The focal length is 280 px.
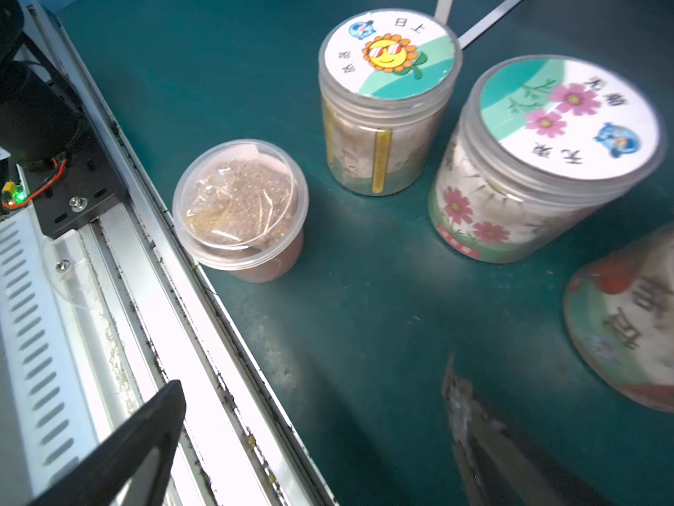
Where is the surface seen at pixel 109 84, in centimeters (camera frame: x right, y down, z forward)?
(-26.9, -18.4, 30.1)

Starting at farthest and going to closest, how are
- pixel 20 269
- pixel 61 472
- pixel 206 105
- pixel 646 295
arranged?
pixel 206 105 > pixel 20 269 > pixel 61 472 > pixel 646 295

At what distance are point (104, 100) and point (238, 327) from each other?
299mm

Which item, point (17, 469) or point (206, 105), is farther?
point (206, 105)

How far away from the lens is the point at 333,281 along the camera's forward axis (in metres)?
0.211

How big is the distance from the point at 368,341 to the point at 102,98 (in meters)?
0.375

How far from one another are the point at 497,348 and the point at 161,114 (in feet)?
1.180

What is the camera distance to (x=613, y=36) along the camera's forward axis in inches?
12.27

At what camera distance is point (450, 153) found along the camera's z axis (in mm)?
184

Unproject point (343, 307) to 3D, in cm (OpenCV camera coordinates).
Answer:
(0.4, 3.5, 20.4)

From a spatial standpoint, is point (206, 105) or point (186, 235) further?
point (206, 105)

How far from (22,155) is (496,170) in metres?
0.372

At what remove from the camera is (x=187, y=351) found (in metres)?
0.192

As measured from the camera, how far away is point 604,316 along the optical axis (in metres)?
0.169

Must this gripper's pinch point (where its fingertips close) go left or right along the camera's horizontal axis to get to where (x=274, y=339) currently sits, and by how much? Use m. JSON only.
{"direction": "left", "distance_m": 0.036}

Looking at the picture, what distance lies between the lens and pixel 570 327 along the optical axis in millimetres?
193

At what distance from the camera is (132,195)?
0.240 metres

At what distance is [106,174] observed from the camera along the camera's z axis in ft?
0.770

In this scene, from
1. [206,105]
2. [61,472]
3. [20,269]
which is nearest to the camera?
[61,472]

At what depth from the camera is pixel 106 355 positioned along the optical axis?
190 millimetres

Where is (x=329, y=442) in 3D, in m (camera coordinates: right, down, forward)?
(-0.005, 0.104, 0.173)

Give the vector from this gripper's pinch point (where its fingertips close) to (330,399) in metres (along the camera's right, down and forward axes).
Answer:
(0.004, 0.039, 0.085)

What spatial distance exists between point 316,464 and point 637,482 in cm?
17.0

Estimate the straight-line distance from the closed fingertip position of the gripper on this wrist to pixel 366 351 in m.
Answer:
0.101

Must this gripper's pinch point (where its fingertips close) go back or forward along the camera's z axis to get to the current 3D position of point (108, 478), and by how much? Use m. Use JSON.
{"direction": "back", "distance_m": 0.033}

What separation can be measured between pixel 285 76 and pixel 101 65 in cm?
24.0

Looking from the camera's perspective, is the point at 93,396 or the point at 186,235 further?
the point at 93,396
